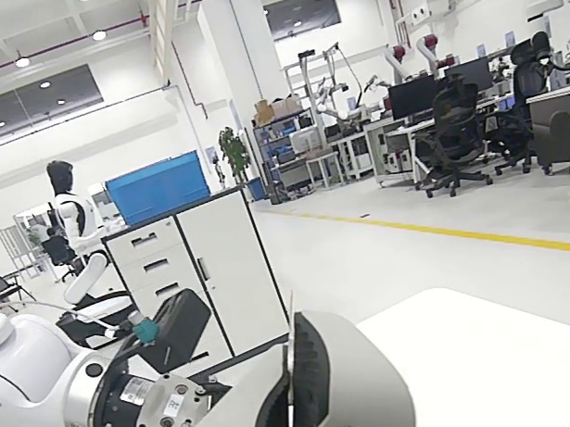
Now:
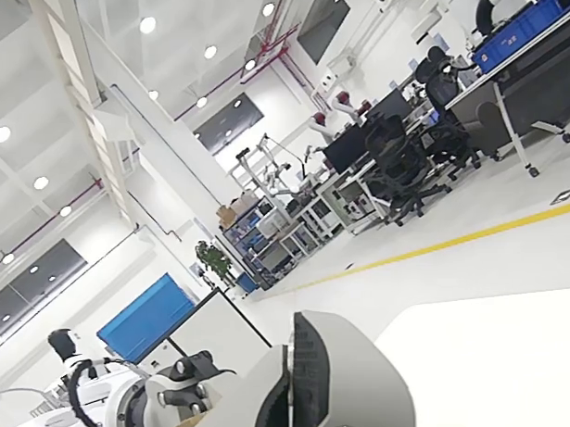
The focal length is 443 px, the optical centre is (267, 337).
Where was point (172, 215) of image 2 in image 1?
[209, 87]
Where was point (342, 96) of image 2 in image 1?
[430, 39]
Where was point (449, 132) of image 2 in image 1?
[516, 126]
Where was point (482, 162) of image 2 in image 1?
[532, 169]
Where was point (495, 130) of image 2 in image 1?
[559, 143]
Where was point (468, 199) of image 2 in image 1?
[503, 199]
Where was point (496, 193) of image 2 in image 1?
[532, 205]
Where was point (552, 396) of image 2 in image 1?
[555, 420]
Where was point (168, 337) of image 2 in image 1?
[174, 215]
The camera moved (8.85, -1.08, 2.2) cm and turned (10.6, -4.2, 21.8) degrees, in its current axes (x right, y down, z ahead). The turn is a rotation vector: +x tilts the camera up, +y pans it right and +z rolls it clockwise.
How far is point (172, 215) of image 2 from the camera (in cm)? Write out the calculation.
In image 1: (209, 87)
Lens distortion: small
With the camera's turn undone = (209, 87) rotated by (-10.6, 4.2, -21.8) degrees = (178, 216)
Disparity in x = 178 - 172 = 6 px, too small to triangulate
Depth: about 727.1 cm
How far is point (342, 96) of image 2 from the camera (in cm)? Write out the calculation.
In image 1: (430, 39)
Lens distortion: too large to triangulate
Depth: about 691.2 cm
